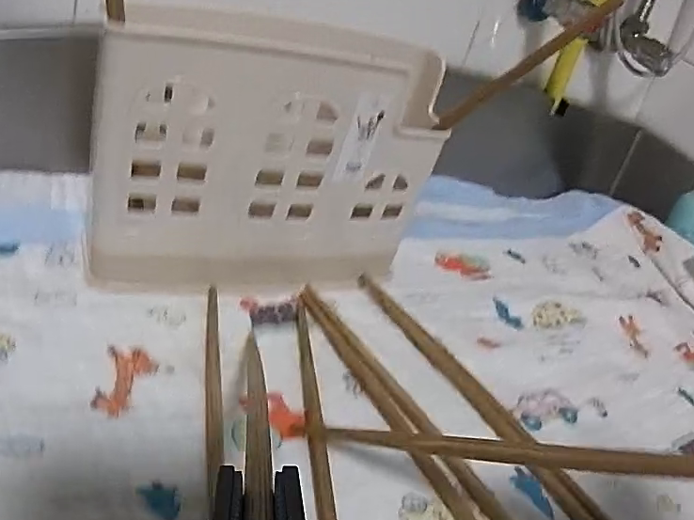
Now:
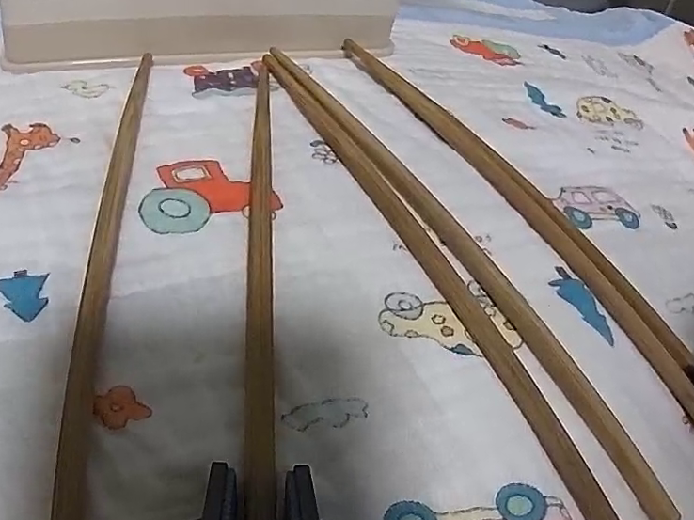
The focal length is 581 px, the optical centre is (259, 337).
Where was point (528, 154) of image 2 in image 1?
[495, 371]
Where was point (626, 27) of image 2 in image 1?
[576, 213]
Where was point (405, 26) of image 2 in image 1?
[401, 250]
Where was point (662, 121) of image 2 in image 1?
[602, 314]
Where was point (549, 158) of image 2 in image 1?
[511, 372]
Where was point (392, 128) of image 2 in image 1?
[397, 358]
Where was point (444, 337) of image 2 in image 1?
out of view
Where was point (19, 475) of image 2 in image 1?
out of view
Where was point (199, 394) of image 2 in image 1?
out of view
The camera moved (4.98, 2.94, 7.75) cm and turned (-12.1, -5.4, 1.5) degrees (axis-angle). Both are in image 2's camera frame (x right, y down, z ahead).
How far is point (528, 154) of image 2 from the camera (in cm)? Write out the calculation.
In image 1: (495, 371)
Lens distortion: too large to triangulate
Estimated depth ≈ 22.8 cm
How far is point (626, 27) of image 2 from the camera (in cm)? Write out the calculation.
In image 1: (576, 213)
Lens distortion: too large to triangulate
Estimated depth ≈ 38.0 cm
